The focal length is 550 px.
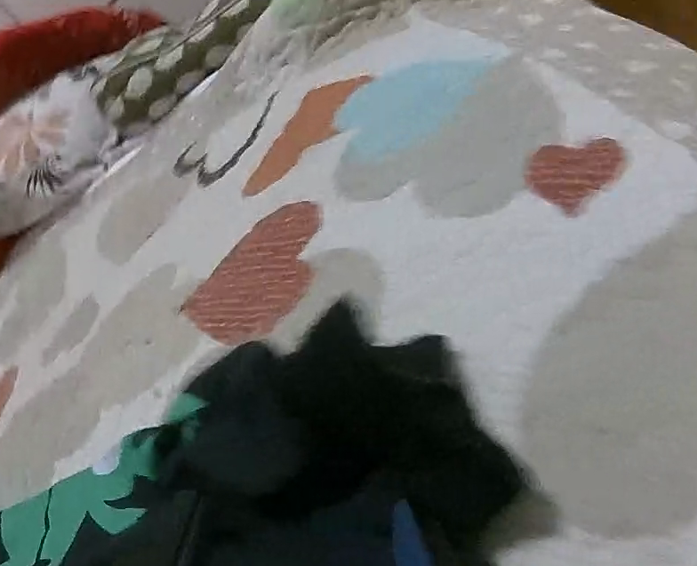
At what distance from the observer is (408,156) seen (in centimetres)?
27.0

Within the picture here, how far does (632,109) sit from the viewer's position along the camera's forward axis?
21.6 cm

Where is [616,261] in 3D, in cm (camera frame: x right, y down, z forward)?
(9.3, -1.0, 17.3)

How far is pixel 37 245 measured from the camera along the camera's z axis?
61.2cm

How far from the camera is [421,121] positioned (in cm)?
28.1

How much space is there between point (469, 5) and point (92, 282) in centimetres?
37.1

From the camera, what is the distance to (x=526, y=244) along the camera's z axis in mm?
198

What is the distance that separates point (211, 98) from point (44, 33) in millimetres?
494

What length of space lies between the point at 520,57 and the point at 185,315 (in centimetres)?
23.6

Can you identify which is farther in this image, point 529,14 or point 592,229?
point 529,14

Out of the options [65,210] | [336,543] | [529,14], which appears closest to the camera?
[336,543]

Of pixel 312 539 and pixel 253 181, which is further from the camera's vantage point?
pixel 253 181

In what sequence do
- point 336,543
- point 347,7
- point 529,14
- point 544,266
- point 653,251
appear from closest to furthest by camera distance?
1. point 336,543
2. point 653,251
3. point 544,266
4. point 529,14
5. point 347,7

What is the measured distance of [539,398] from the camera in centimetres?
15.6

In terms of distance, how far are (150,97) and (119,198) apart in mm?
221

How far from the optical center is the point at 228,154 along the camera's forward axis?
419mm

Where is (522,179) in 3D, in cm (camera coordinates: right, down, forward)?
(7.3, -4.5, 22.0)

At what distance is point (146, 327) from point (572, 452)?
25.2cm

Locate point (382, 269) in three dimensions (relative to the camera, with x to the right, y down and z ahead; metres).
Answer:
(0.014, -0.006, 0.230)

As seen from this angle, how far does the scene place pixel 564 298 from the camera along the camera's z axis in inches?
6.90

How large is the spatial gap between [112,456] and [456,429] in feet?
0.518

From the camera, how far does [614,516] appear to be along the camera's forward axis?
119 mm

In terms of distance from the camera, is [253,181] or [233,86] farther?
[233,86]
